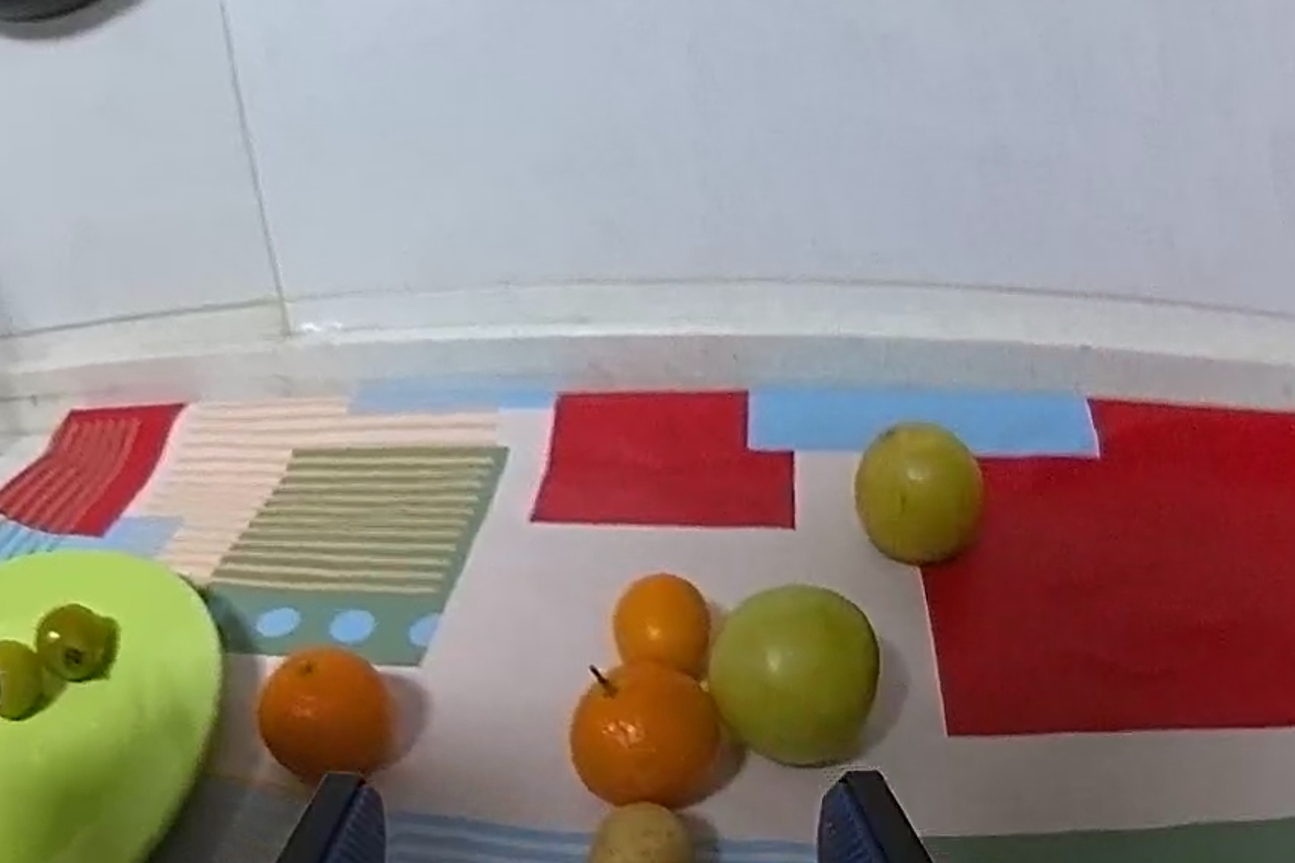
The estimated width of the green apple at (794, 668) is 2 in.
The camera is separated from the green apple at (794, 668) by 9 in.
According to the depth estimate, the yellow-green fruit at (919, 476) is 12 in from the camera.
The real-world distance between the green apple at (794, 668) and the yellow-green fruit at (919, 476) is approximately 4 in.
